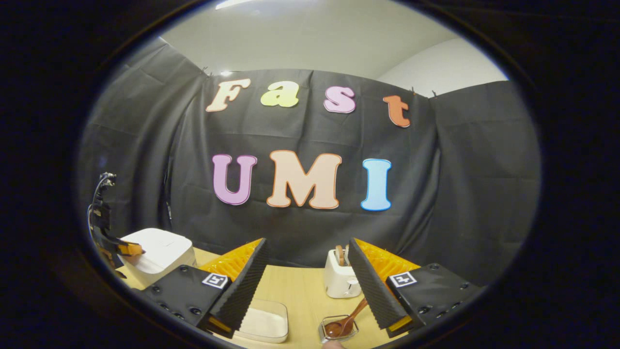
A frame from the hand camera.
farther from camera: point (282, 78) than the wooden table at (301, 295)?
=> Yes.
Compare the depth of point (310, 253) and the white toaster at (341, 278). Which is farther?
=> point (310, 253)
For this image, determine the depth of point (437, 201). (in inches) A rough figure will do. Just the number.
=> 28
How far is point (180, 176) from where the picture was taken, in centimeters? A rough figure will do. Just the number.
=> 69
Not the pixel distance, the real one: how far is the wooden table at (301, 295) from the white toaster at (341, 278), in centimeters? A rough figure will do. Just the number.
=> 19
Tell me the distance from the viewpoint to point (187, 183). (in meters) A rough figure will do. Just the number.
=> 0.71
